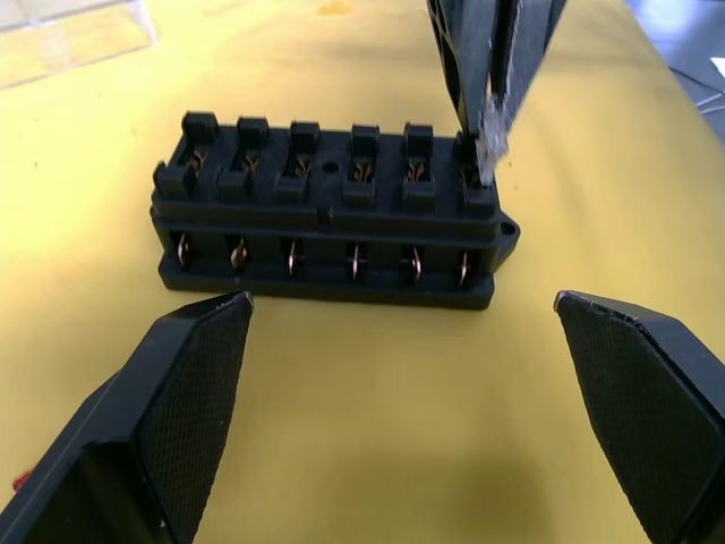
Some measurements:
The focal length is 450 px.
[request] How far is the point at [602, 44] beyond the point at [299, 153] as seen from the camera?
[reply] 91 mm
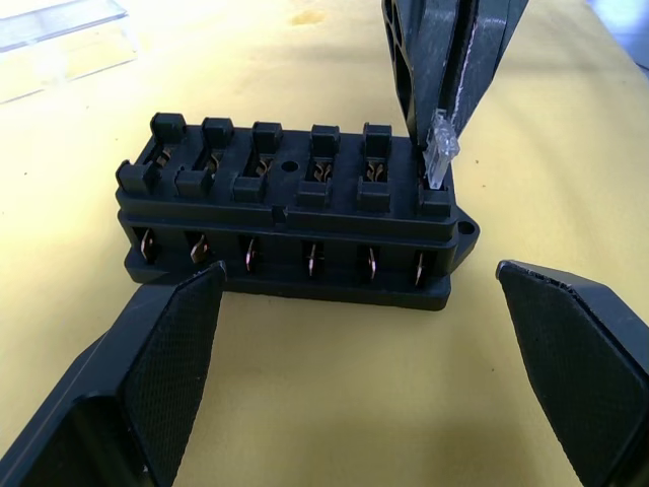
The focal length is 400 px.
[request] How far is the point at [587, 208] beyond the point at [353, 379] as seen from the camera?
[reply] 33 mm
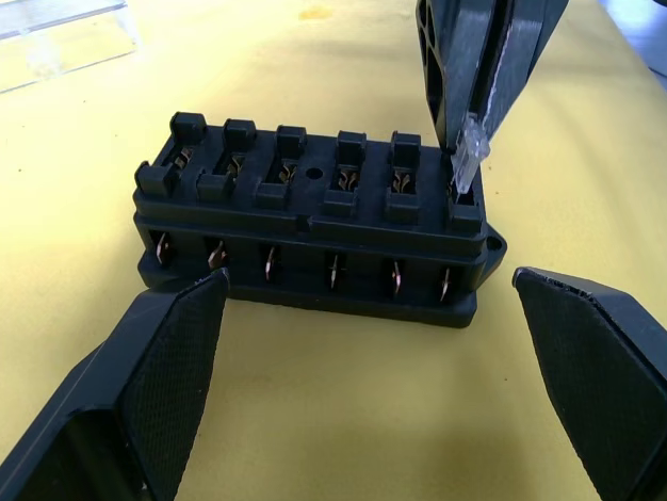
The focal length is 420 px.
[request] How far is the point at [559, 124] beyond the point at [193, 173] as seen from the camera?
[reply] 59 mm
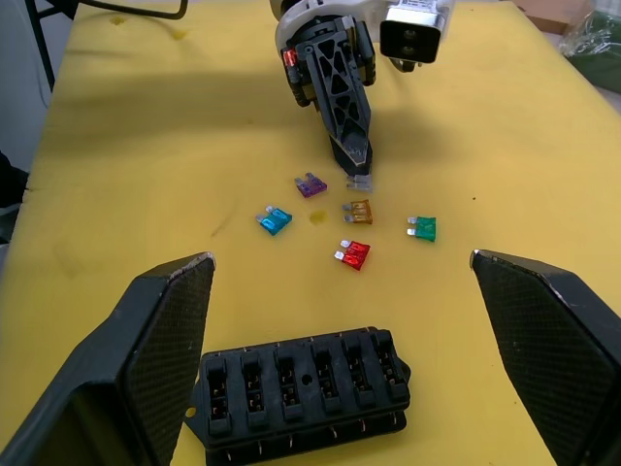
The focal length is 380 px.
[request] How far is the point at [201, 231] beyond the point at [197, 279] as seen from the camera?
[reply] 144 mm
